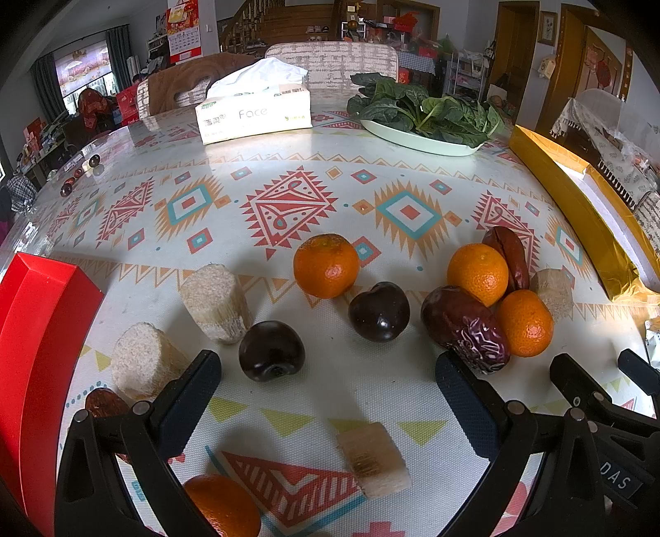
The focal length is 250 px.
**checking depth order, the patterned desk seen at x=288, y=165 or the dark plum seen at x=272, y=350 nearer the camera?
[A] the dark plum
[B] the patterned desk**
[A]

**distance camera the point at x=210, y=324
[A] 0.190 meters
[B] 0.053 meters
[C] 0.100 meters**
[C]

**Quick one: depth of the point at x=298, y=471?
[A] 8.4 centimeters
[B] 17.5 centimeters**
[A]

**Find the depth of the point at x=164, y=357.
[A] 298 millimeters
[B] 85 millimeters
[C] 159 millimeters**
[B]

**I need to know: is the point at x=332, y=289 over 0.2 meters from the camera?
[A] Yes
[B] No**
[B]

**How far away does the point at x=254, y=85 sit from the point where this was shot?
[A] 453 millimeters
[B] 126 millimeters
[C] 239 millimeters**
[C]

